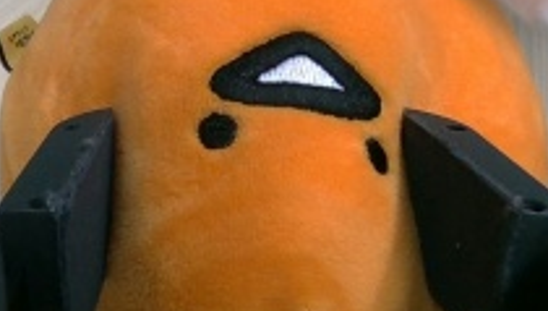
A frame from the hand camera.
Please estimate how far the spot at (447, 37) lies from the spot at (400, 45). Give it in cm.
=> 1.7 cm
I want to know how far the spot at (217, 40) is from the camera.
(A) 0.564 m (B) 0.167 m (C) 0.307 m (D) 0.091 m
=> (D) 0.091 m
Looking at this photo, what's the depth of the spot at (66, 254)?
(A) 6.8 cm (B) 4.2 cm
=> (A) 6.8 cm
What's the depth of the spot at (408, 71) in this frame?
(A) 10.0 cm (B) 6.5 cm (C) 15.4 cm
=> (A) 10.0 cm
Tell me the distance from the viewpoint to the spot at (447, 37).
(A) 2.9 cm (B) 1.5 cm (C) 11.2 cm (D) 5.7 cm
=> (C) 11.2 cm
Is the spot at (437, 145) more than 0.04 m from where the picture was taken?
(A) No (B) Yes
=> (B) Yes
